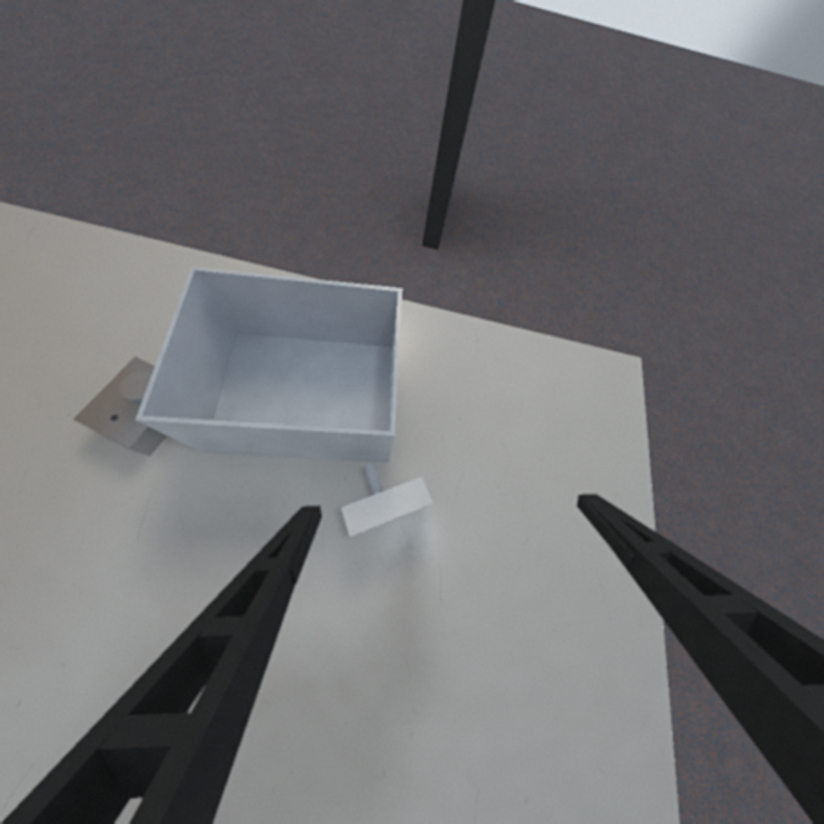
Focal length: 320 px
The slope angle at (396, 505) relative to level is 1 degree.
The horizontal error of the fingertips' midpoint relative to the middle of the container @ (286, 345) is 6.4 inches.
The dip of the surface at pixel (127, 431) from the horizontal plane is 0 degrees.
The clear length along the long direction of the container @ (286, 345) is 6.7 inches.
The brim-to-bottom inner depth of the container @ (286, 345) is 3.6 inches.
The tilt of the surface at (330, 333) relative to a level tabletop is 90 degrees.
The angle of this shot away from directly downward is 22 degrees.
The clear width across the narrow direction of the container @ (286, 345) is 5.1 inches.
